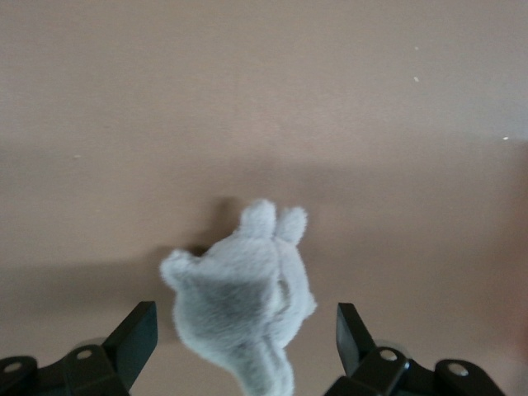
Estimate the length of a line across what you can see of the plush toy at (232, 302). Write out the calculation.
Actual size ≈ 8.5 cm
Edge pixels: (174, 308), (311, 294)
Size in pixels = √((311 − 174)² + (308 − 294)²) = 138 px
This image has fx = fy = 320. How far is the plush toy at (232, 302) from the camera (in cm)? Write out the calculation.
Depth = focal length × actual size / size in pixels = 320 × 8.5 / 138 = 19.7 cm
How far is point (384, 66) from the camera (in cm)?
25.7
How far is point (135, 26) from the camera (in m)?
0.192
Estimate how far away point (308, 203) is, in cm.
25.5
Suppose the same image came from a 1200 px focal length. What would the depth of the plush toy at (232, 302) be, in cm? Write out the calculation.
Depth = focal length × actual size / size in pixels = 1200 × 8.5 / 138 = 73.9 cm
